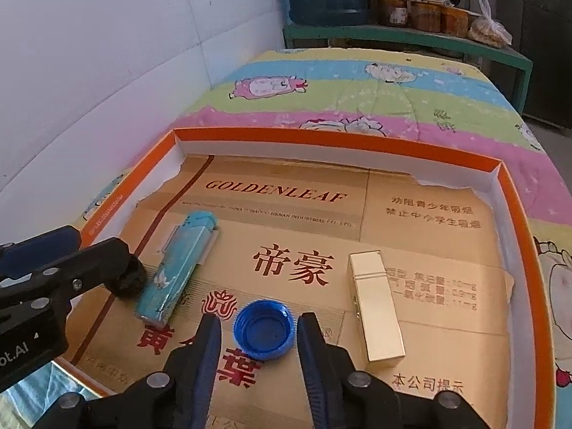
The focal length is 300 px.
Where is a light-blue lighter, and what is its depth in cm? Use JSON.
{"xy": [178, 272], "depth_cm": 17.7}
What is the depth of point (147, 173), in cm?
25.2
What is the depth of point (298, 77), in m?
0.425
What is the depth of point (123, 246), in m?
0.141
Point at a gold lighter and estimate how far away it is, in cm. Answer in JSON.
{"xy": [378, 306], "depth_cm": 13.6}
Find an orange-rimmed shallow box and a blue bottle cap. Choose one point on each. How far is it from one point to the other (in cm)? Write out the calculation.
Orange-rimmed shallow box: pixel (516, 215), depth ≈ 14.9 cm
Blue bottle cap: pixel (265, 329), depth ≈ 15.3 cm
Gap in the image plane ≈ 18.1 cm
Depth gap = 15.3 - 14.9 = 0.4 cm
Total distance = √(gap in the image plane² + depth gap²) = √(18.1² + 0.4²) = 18.1 cm
